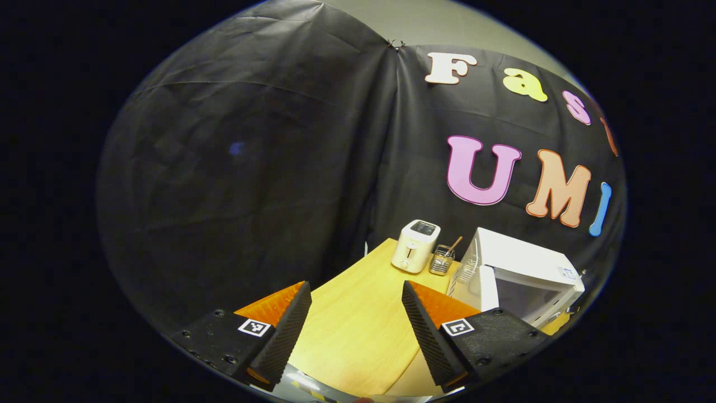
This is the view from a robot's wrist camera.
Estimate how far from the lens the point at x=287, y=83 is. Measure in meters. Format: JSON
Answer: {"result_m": 0.387}
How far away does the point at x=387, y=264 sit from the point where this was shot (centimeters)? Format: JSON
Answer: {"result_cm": 62.6}
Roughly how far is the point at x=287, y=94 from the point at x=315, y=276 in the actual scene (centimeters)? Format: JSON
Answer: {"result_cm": 72.2}
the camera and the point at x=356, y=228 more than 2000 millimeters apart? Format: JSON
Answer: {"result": false}
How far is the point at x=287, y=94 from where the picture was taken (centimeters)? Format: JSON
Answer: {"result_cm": 40.5}
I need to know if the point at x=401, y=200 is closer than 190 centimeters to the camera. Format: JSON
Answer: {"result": true}
